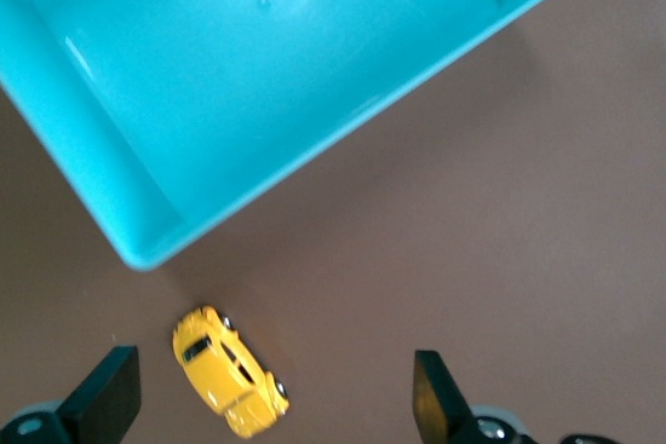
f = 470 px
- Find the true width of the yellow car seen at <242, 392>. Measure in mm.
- A grasp on the yellow car seen at <242, 392> requires a jaw opening of about 46 millimeters.
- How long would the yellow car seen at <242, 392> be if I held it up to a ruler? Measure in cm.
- The physical length of the yellow car seen at <242, 392> comes to roughly 10.7 centimeters.
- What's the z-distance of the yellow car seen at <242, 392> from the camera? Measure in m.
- The distance from the camera to the yellow car seen at <242, 392> is 0.347 meters.
